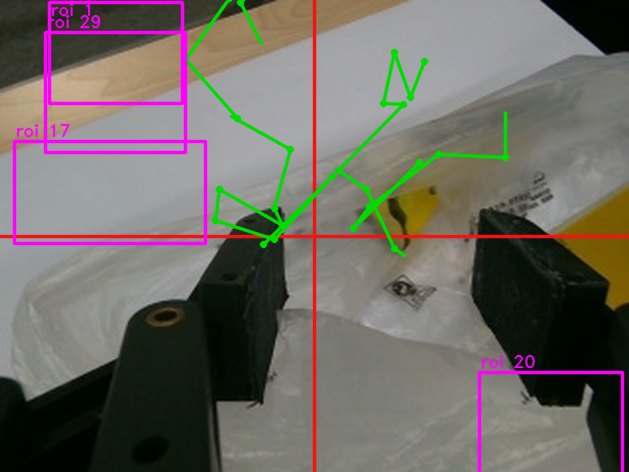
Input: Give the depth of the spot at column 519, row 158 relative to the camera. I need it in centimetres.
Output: 25.3
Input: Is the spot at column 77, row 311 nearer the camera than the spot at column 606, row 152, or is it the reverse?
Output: spot at column 77, row 311
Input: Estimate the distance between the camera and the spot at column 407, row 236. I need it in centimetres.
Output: 21.0
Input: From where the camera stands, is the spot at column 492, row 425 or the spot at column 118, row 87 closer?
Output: spot at column 492, row 425
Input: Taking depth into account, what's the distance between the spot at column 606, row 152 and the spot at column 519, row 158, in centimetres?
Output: 7.0
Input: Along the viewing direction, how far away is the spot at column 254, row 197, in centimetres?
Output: 21.9
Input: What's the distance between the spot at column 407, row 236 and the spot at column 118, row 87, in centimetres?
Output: 19.2
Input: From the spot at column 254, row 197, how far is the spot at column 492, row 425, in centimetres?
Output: 15.5
